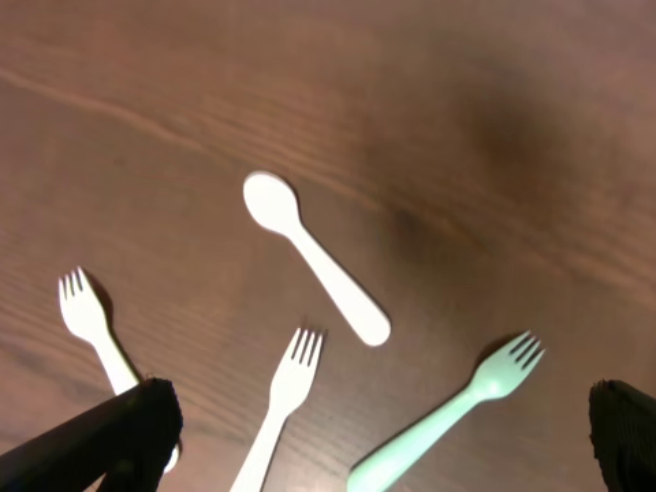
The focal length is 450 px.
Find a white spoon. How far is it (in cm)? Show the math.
Position in the image: (315, 257)
Edges: (247, 175), (389, 335)
Size in pixels = √((389 - 247)² + (335 - 175)²) = 214 px
Physical size ≈ 16.1 cm
Depth = focal length × physical size / size in pixels = 450 × 16.1 / 214 = 33.9 cm
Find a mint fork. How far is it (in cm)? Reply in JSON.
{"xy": [451, 413], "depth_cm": 29.2}
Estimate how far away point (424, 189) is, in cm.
33.5
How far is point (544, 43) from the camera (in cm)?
36.2
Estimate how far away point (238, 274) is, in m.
0.325
